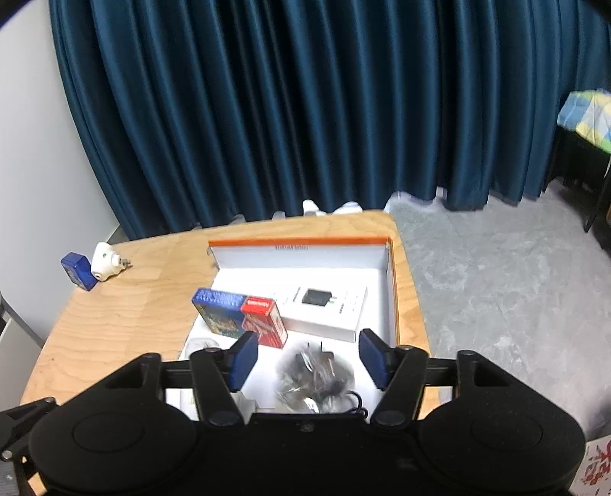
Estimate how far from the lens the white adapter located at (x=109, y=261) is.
Relative to the camera, the white adapter located at (x=109, y=261) sits at a depth of 15.2in.
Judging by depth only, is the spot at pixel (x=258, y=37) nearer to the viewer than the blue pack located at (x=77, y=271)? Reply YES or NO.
NO
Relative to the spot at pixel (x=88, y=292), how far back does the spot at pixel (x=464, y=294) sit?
In this image, the spot at pixel (x=464, y=294) is behind the spot at pixel (x=88, y=292) by roughly 12.2in.
